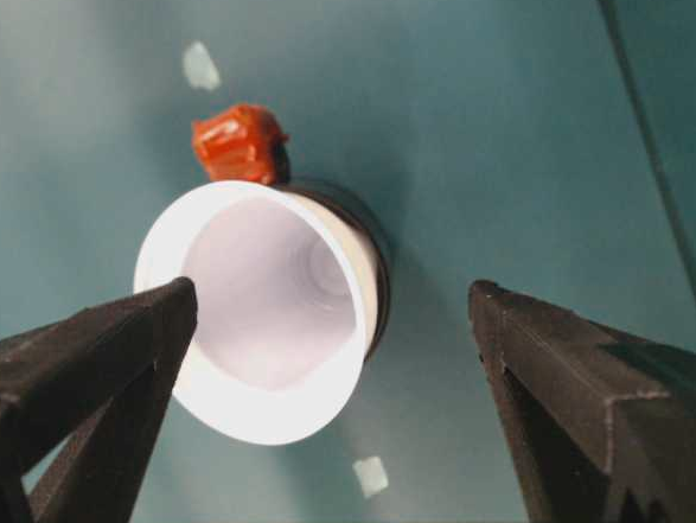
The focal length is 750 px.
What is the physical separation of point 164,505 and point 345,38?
22.0cm

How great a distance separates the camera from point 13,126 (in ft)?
1.03

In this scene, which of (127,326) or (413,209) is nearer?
(127,326)

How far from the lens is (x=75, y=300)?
0.32 meters

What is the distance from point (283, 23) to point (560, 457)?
241 millimetres

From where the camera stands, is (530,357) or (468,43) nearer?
(530,357)

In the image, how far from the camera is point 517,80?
29.4 cm

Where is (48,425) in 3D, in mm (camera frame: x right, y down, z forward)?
(-29, 16, 71)

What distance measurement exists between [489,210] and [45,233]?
0.19 meters

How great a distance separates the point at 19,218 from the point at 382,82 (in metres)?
0.17

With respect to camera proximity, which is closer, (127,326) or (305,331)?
(127,326)

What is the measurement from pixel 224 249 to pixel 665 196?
0.17 meters

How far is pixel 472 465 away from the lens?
31.9 cm

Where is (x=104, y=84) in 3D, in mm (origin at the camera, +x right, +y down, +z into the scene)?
(-100, -73, 309)

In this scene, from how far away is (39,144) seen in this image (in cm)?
31.5

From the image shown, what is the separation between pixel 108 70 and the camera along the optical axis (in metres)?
0.31

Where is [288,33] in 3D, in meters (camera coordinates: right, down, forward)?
(-0.024, -0.091, 0.299)

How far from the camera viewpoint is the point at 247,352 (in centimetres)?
26.9

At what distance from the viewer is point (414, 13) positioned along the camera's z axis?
29.4 cm

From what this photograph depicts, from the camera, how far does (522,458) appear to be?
0.10 meters

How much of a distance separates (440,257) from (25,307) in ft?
0.60
